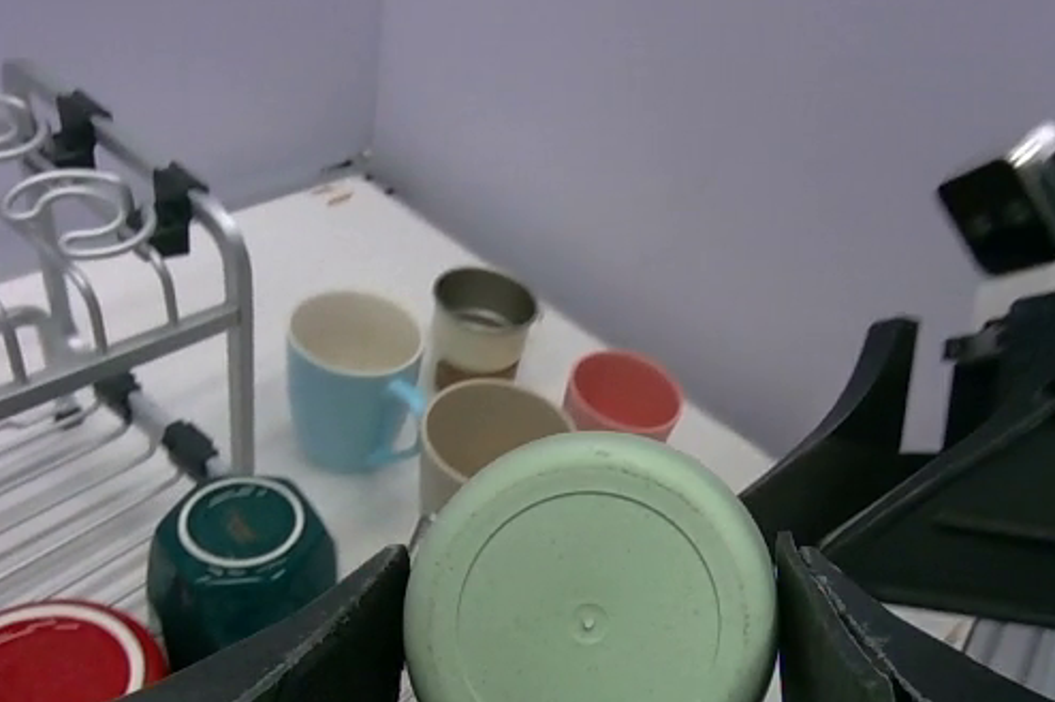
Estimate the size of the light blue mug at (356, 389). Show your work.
Actual size ≈ 11.9 cm
Opposite edges: (350, 290), (361, 471)
Apparent size = √((361 − 350)² + (471 − 290)²) = 181 px
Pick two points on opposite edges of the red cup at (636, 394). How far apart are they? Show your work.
Actual size ≈ 7.8 cm
Opposite edges: (568, 385), (682, 401)
Apparent size = √((682 − 568)² + (401 − 385)²) = 115 px
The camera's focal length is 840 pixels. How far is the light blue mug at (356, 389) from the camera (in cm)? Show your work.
Depth = focal length × actual size ÷ apparent size = 840 × 11.9 ÷ 181 = 55.2 cm
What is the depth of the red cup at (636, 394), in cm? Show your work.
Depth = focal length × actual size ÷ apparent size = 840 × 7.8 ÷ 115 = 57.0 cm
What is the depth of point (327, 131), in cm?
81.6
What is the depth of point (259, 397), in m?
0.590
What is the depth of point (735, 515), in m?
0.127
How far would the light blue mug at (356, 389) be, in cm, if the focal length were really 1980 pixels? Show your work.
Depth = focal length × actual size ÷ apparent size = 1980 × 11.9 ÷ 181 = 130.2 cm
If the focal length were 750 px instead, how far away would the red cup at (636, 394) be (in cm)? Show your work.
Depth = focal length × actual size ÷ apparent size = 750 × 7.8 ÷ 115 = 50.9 cm
